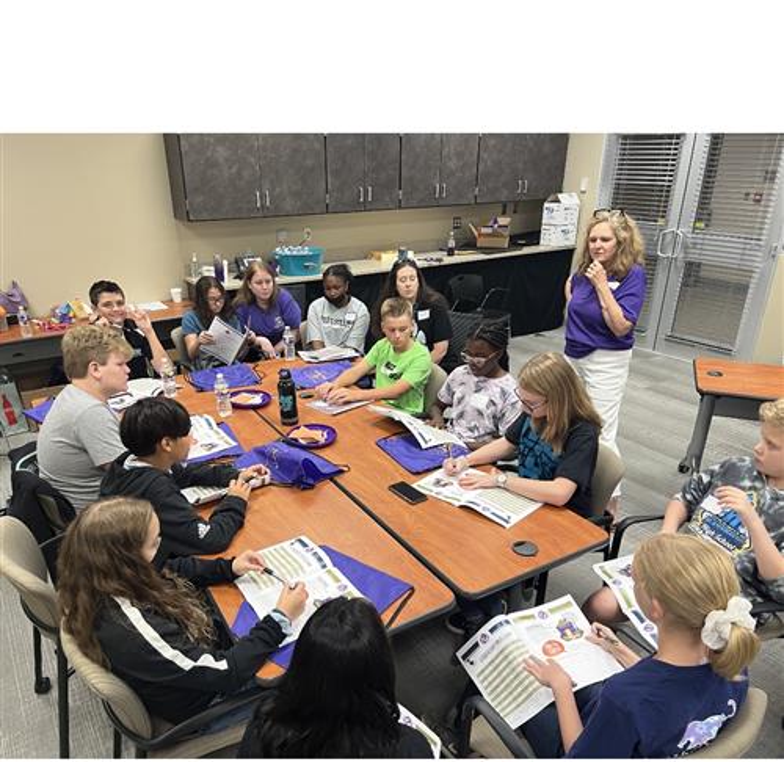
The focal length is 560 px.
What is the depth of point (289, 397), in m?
2.449
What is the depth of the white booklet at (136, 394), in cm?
276.0
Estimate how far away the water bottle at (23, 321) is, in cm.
397.3
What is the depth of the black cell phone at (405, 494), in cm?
194.5
